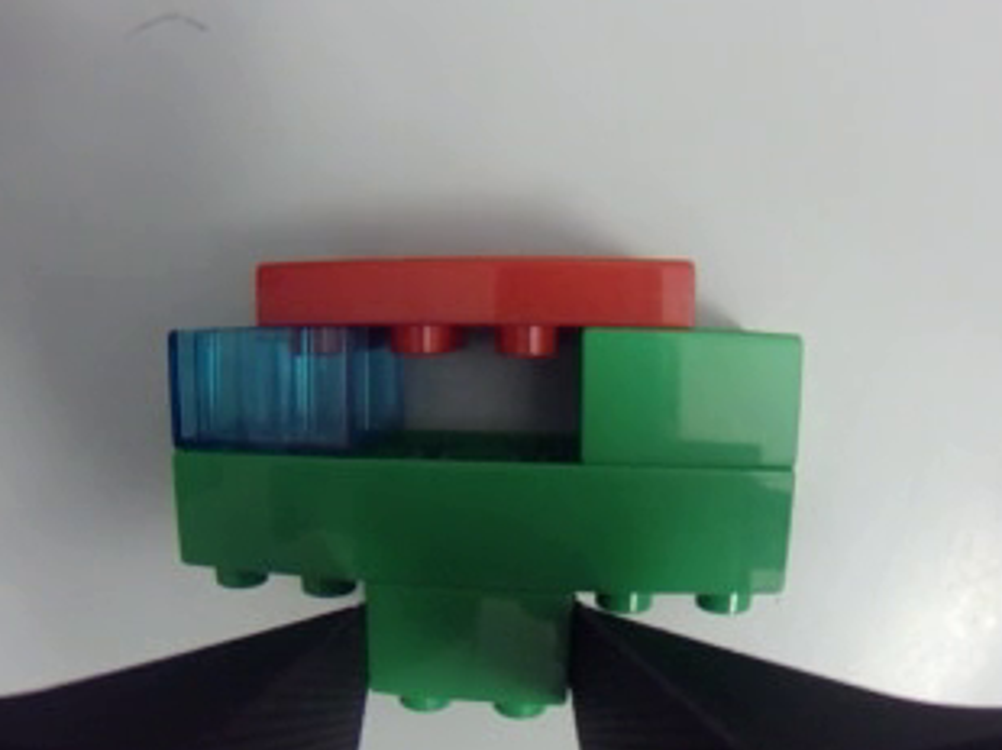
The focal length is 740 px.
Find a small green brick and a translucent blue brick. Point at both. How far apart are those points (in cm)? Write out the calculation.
Small green brick: at (460, 644), depth ≈ 10.2 cm
Translucent blue brick: at (273, 386), depth ≈ 10.3 cm
Difference across the image ≈ 4.6 cm
Depth difference = 10.3 − 10.2 = 0.1 cm
Distance = √(difference across the image² + depth difference²) = √(4.6² + 0.1²) = 4.6 cm
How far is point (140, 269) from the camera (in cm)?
14.6
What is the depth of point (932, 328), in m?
0.134
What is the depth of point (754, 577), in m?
0.095
